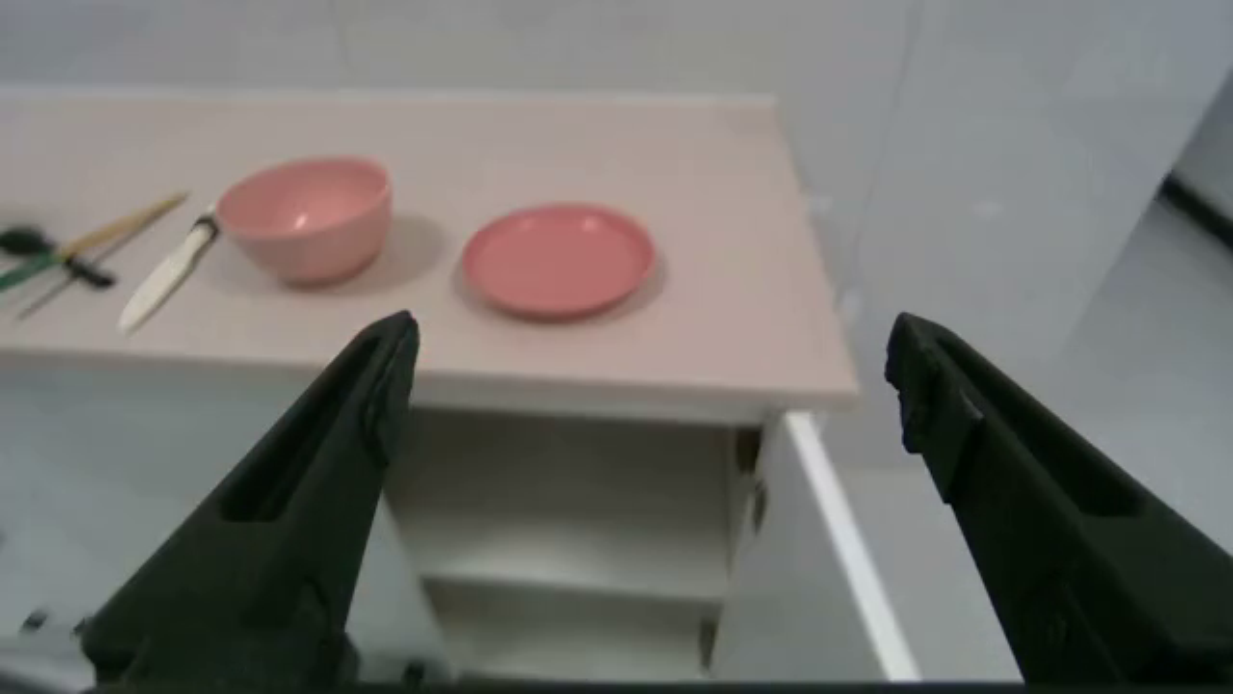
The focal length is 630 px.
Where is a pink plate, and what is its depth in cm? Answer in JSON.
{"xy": [559, 259], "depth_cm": 57.7}
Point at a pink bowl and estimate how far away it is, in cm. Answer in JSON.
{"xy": [301, 213], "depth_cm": 59.6}
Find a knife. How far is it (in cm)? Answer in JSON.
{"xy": [174, 270], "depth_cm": 57.6}
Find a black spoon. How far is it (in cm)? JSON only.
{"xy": [31, 240], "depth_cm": 60.3}
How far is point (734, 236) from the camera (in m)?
0.597
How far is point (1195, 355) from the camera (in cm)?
145.6
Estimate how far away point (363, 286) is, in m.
0.558
